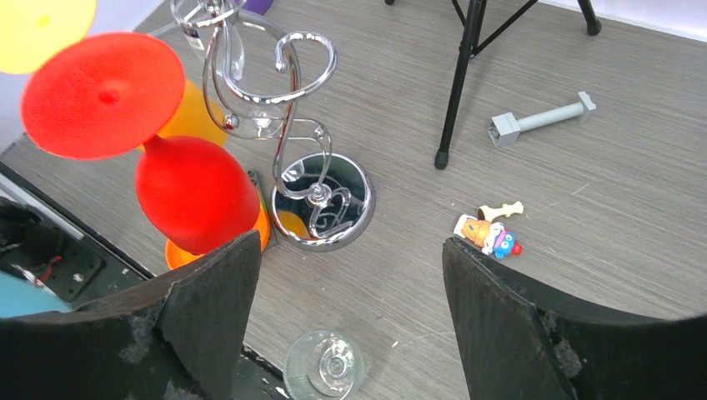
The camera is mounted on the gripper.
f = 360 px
1. Along the approach direction, how far is the grey bolt seen at x=542, y=119 past the fingertips? Answer in a sentence.
The approach depth from the fingertips to the grey bolt seen at x=542, y=119 is about 319 mm.
2. For the next grasp on the grey bolt seen at x=542, y=119, shift left or shift right? Answer in a sentence.
Horizontally, the grey bolt seen at x=542, y=119 is offset from the gripper to the right.
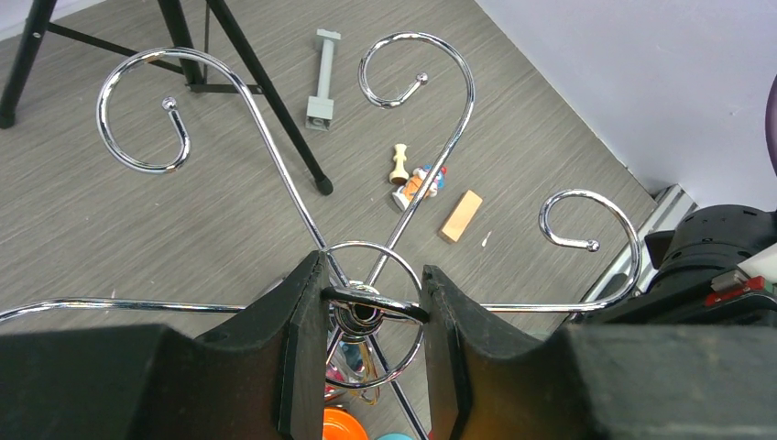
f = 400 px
3. Along the approach direction, how far is the wooden block seen at x=459, y=214 past the fingertips? Answer in a sentence.
The approach depth from the fingertips to the wooden block seen at x=459, y=214 is about 261 mm.
4. For the next grasp on the grey bolt seen at x=322, y=82, shift left or shift right? Answer in a sentence.
Horizontally, the grey bolt seen at x=322, y=82 is offset from the gripper to the left.
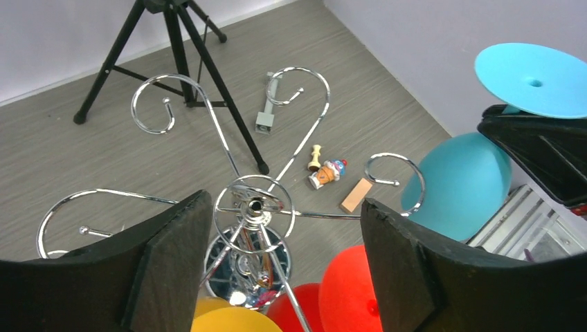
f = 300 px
5. Along the approach direction, how far is the wooden block seen at x=356, y=195 past the fingertips? Answer in a sentence.
The approach depth from the fingertips to the wooden block seen at x=356, y=195 is about 241 mm.
6. For the next grasp on the wooden block seen at x=356, y=195, shift left or shift right? Answer in a sentence.
Horizontally, the wooden block seen at x=356, y=195 is offset from the gripper to the right.
